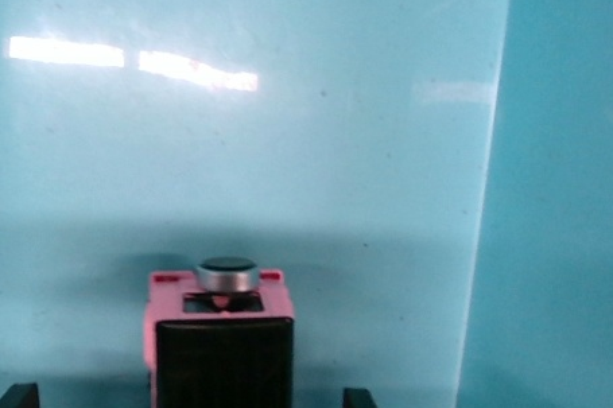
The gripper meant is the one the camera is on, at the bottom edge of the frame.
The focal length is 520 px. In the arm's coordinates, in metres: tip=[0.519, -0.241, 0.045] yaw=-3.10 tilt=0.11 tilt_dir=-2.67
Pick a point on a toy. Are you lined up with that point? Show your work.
Toy: at (220, 407)
Where the gripper would land: (195, 401)
Gap right in the picture ~ 0.008 m
Gap up in the picture ~ 0.000 m
Picture right, in the arm's axes = (cos(yaw), sin(yaw)) = (cos(-3.10), sin(-3.10)) = (-0.999, -0.042)
Picture up, in the arm's axes = (-sin(yaw), cos(yaw)) = (0.042, -0.999)
Move = gap right * picture right + gap up * picture up = 0.008 * (-0.999, -0.042) + 0.000 * (0.042, -0.999) = (-0.008, 0.000) m
New position = tip + move = (0.519, -0.241) + (-0.008, 0.000) = (0.511, -0.241) m
Distance to move = sqrt((-0.008)**2 + 0.000**2) = 0.008 m
Lined up (within 0.02 m)? 0.008 < 0.02, so yes
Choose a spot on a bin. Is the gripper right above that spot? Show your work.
Bin: at (201, 129)
Where the gripper would land: (195, 401)
Gap right in the picture ~ 0.006 m
Gap up in the picture ~ 0.089 m
Picture right, in the arm's axes = (cos(yaw), sin(yaw)) = (cos(-3.10), sin(-3.10)) = (-0.999, -0.042)
Picture up, in the arm's axes = (-sin(yaw), cos(yaw)) = (0.042, -0.999)
Move = gap right * picture right + gap up * picture up = 0.006 * (-0.999, -0.042) + 0.089 * (0.042, -0.999) = (-0.002, -0.089) m
New position = tip + move = (0.519, -0.241) + (-0.002, -0.089) = (0.517, -0.330) m
Distance to move = sqrt((-0.002)**2 + (-0.089)**2) = 0.089 m
Lined up (within 0.02 m)? 0.089 >= 0.02, so no
